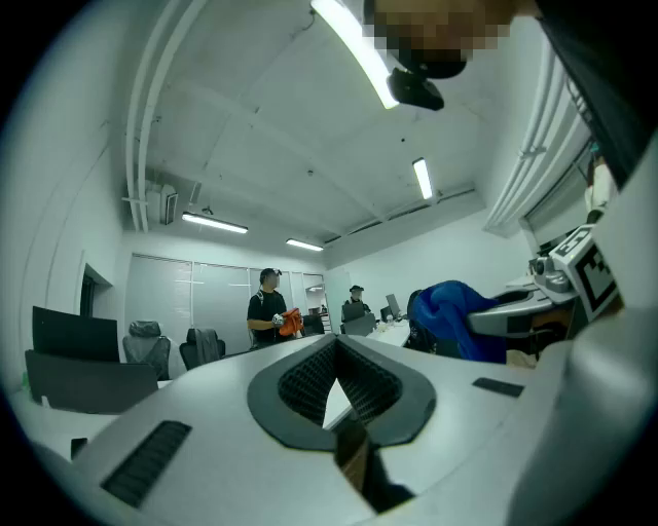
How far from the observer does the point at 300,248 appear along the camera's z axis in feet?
14.702

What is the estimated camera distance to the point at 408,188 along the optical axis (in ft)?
9.769

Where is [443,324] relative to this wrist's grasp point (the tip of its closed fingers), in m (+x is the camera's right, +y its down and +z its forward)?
(0.129, 0.023, 0.048)

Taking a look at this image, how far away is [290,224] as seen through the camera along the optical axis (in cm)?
390.5

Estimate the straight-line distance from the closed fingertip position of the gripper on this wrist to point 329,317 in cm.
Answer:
472.8

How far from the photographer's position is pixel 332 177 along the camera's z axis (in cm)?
239.1

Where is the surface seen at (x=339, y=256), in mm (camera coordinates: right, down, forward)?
(252, -173, 4877)

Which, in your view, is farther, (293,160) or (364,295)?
(364,295)

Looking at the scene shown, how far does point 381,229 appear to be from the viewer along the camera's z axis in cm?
416.0

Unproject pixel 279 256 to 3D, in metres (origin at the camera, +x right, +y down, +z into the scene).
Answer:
(-1.337, -0.139, 3.804)

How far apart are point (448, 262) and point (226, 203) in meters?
4.922

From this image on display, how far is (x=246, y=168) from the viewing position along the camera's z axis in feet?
6.868

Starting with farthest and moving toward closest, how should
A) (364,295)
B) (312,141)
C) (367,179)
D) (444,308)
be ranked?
(364,295) → (367,179) → (312,141) → (444,308)

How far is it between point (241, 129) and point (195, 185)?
1424mm

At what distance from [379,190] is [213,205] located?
3.503 m

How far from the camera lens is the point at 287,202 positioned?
3.081 metres

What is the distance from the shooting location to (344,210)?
11.934ft

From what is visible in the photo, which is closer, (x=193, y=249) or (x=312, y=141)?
(x=312, y=141)

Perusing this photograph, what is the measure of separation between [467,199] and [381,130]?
108.41 inches

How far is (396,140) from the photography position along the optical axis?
1.877m

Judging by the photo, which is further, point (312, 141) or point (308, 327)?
point (308, 327)

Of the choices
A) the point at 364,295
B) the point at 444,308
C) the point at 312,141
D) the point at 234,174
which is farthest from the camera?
the point at 364,295

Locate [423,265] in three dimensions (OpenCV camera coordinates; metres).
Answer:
(2.141, 0.090, 3.329)

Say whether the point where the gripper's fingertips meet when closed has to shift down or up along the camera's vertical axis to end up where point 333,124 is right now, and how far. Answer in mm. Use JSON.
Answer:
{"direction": "up", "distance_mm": 1844}

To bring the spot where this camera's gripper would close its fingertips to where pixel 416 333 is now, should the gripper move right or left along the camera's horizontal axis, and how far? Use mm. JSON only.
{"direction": "right", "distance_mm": 850}

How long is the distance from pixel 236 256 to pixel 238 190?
135.4 cm

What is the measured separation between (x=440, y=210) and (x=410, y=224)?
32.60 inches
